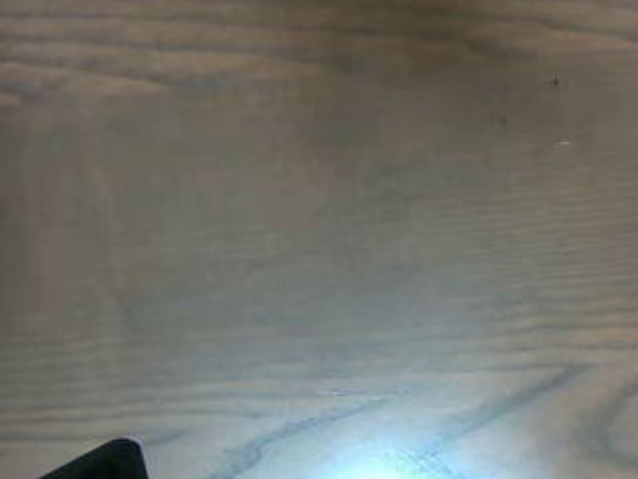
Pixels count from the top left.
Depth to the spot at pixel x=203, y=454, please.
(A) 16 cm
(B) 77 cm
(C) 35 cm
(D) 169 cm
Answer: (C)
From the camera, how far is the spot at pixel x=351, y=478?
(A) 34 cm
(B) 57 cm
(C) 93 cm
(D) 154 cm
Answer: (A)
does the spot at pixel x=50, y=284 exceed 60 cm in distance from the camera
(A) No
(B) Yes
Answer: (A)
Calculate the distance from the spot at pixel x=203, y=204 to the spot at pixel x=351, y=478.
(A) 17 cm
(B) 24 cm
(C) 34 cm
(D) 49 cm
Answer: (A)
